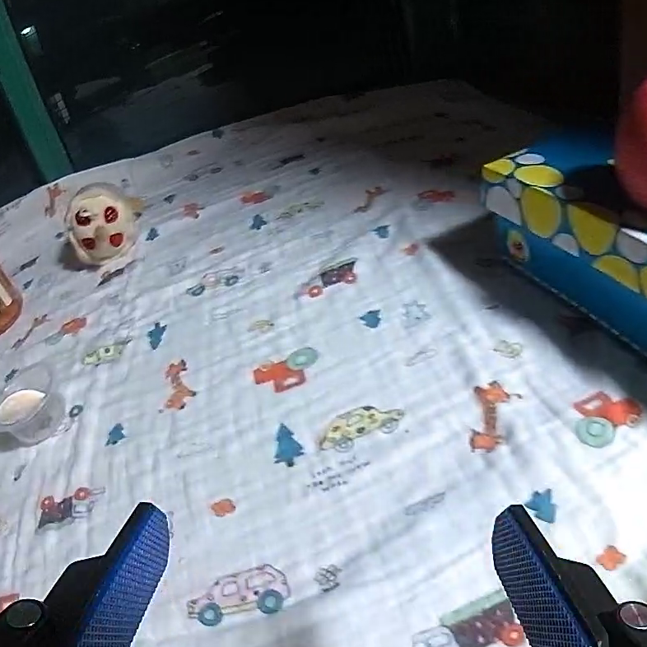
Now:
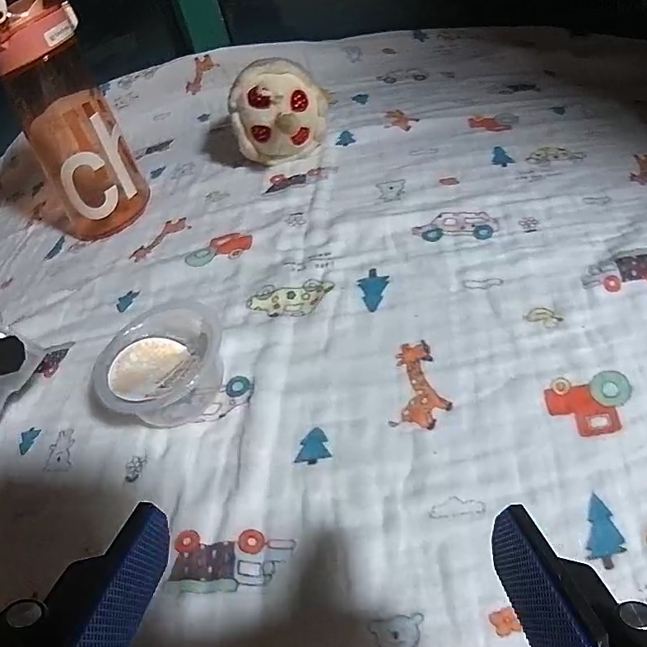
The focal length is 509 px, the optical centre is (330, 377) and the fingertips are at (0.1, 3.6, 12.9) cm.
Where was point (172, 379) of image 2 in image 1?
[35, 412]
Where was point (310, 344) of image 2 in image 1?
[117, 377]
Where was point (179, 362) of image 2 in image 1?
[40, 402]
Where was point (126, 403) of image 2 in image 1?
[7, 426]
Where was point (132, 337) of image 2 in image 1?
[9, 391]
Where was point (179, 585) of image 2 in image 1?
[43, 528]
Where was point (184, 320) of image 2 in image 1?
[40, 376]
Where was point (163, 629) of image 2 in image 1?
[35, 556]
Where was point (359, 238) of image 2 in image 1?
[151, 304]
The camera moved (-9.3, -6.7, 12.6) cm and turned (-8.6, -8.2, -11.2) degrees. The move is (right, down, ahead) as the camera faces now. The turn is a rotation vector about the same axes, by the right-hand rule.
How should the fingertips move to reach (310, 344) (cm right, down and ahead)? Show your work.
Match in image 1: (117, 377)
Lens distortion: too large to triangulate
Estimated depth ≈ 26.2 cm
Right of the camera = (x - centre x) * depth / focal length = (310 - 330) * 26.2 / 509 = -1.0 cm
Down from the camera = (y - centre y) * depth / focal length = (344 - 377) * 26.2 / 509 = -1.7 cm
From the fingertips = (right, down, depth) - fingertips = (-1.0, -1.7, 26.2) - (0.1, 3.6, 12.9) = (-1.1, -5.3, 13.3) cm
Between the fingers? no
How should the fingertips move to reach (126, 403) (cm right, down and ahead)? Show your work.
Match in image 1: (7, 426)
Lens distortion: significant, but it mostly cancels in the depth
Corrected for the turn = (7, 426) rotated by (8.6, 8.2, 11.2) degrees = (104, 296)
Disparity in y = 296 - 403 = -107 px
Pixels from centre = 296 - 377 = -81 px
Depth = (focal length * move down - pixels from centre * move ahead) / disparity = (509 * (-6.7) - (-81) * 12.6) / (-107) = (-3410.3 - (-1020.6)) / (-107) = -2389.7 / (-107) = 22.3 cm
Right of the camera ≈ -9.5 cm
Down from the camera ≈ 1.2 cm
From the fingertips = (right, down, depth) - fingertips = (-9.5, 1.2, 22.3) - (0.1, 3.6, 12.9) = (-9.6, -2.4, 9.4) cm
Between the fingers? no
